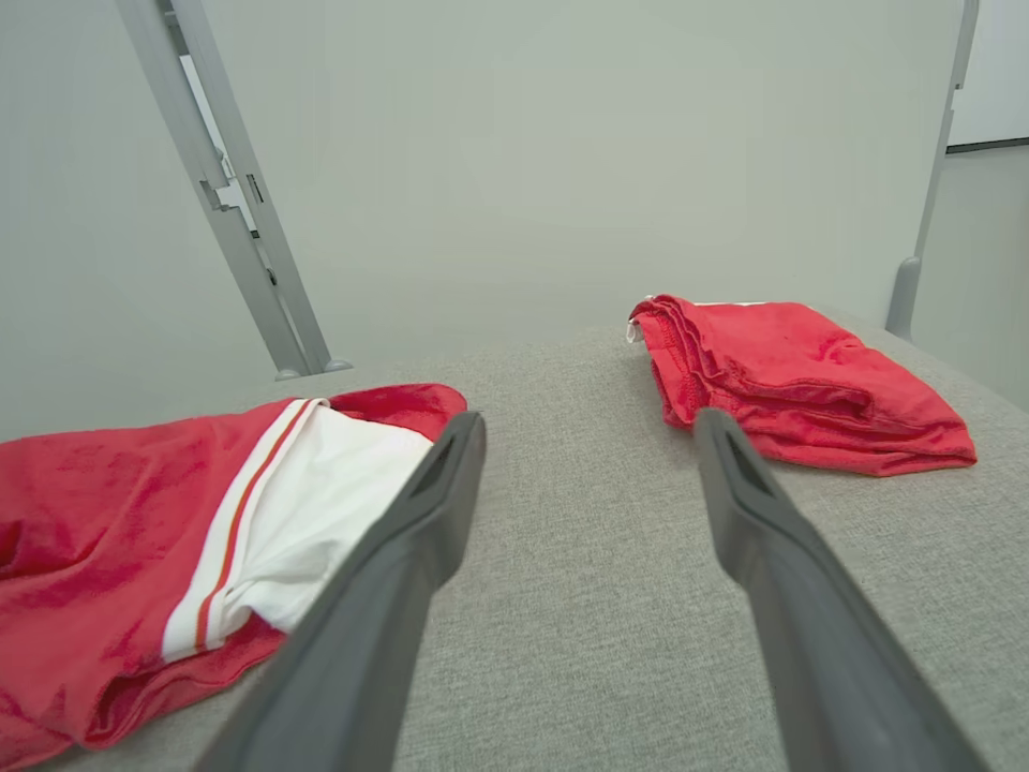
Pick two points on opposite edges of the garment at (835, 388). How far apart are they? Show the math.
True span ≈ 16.1 cm
Opposite edges: (651, 361), (949, 406)
Span in pixels = √((949 - 651)² + (406 - 361)²) = 301 px
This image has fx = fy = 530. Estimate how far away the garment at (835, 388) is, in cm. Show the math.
Depth = focal length · true span / span in pixels = 530 · 16.1 / 301 = 28.3 cm
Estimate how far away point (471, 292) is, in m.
0.757
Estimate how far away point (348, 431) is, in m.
0.303
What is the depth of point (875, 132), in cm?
76.5
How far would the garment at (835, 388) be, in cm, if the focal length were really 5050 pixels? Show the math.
Depth = focal length · true span / span in pixels = 5050 · 16.1 / 301 = 270.1 cm
